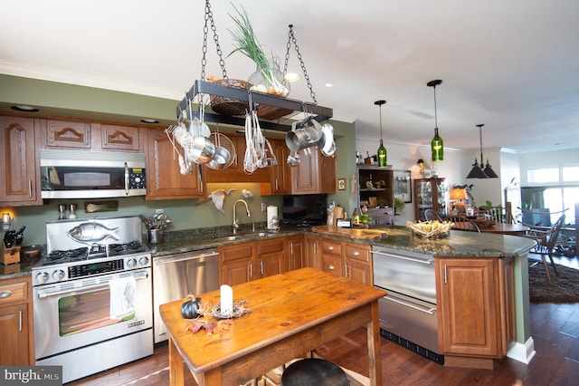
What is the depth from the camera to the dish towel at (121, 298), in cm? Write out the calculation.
Edge pixels: (121, 277), (122, 319)
Real size across the line of sight ≈ 35.7 cm
Size in the image = √((122 − 121)² + (319 − 277)²) = 42 px
Focal length ≈ 270 px
Distance = focal length × real size ÷ size in the image = 270 × 35.7 ÷ 42 = 229.5 cm
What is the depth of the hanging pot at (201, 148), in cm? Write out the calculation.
Edge pixels: (201, 136), (201, 164)
Real size across the line of sight ≈ 13.3 cm
Size in the image = 164 − 136 = 28 px
Distance = focal length × real size ÷ size in the image = 270 × 13.3 ÷ 28 = 128.2 cm
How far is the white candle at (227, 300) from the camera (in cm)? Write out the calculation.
Edge pixels: (227, 284), (227, 317)
Real size across the line of sight ≈ 15.7 cm
Size in the image = 317 − 284 = 33 px
Distance = focal length × real size ÷ size in the image = 270 × 15.7 ÷ 33 = 128.5 cm
